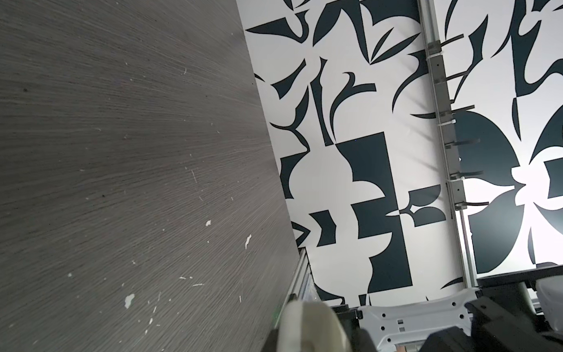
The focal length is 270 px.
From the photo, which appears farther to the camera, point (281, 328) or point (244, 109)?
point (244, 109)

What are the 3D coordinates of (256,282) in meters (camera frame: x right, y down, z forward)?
(-0.038, 0.163, 0.448)

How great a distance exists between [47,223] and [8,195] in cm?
2.4

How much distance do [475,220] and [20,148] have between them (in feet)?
2.76

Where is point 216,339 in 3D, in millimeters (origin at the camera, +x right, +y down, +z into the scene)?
(-72, 174, 316)

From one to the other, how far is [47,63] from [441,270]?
0.85 metres

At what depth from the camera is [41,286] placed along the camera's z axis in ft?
0.58

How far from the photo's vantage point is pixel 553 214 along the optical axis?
0.62 metres

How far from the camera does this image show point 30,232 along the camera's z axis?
180 millimetres

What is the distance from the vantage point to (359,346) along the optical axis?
0.248 feet

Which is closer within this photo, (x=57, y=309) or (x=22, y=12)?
(x=57, y=309)

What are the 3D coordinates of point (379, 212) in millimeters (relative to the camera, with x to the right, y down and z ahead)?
(278, 96, 733)

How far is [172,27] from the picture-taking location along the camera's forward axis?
0.39 m

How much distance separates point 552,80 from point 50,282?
37.11 inches

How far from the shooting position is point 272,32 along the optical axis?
29.19 inches

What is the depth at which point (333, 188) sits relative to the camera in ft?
2.48

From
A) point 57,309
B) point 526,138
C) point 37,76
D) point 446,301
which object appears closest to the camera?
point 57,309

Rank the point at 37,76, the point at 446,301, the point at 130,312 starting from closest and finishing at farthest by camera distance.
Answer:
1. the point at 37,76
2. the point at 130,312
3. the point at 446,301

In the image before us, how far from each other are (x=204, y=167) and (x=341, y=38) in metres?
0.52

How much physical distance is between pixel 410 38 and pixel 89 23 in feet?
2.17

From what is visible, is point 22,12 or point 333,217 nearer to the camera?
point 22,12

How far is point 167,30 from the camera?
37.3 cm

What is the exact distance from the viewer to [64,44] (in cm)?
23.1
